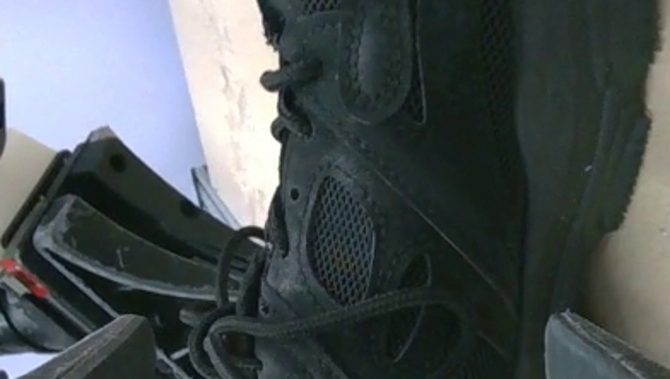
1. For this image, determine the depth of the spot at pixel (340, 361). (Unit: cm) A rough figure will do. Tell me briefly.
The spot at pixel (340, 361) lies at roughly 18 cm from the camera.
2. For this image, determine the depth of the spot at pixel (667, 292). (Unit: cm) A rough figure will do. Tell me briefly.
The spot at pixel (667, 292) lies at roughly 18 cm from the camera.
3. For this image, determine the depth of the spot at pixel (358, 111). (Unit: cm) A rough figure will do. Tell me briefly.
The spot at pixel (358, 111) lies at roughly 16 cm from the camera.
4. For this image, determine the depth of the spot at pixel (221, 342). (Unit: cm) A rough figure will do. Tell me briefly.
The spot at pixel (221, 342) lies at roughly 20 cm from the camera.
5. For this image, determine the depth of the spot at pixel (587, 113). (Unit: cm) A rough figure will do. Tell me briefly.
The spot at pixel (587, 113) lies at roughly 17 cm from the camera.
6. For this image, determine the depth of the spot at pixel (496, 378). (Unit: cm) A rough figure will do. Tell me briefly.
The spot at pixel (496, 378) lies at roughly 19 cm from the camera.
